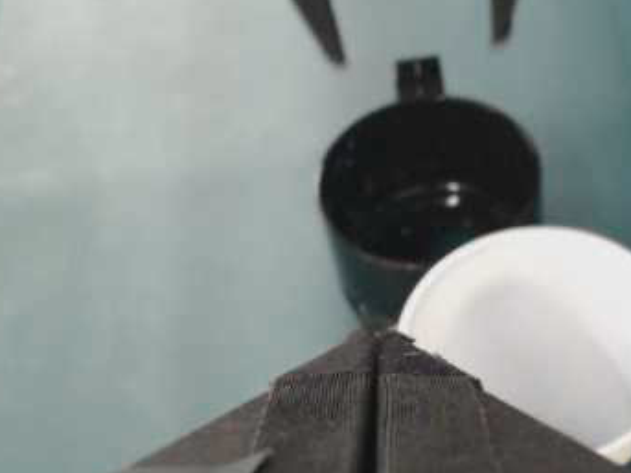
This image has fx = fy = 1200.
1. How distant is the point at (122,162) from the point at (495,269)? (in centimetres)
20.0 cm.
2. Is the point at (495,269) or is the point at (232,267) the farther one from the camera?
The point at (232,267).
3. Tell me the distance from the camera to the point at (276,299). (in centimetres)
44.2 cm.
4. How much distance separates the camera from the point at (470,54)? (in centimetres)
50.4 cm.
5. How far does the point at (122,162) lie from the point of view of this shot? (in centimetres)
50.1 cm.
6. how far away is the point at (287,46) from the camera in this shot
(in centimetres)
52.6 cm.
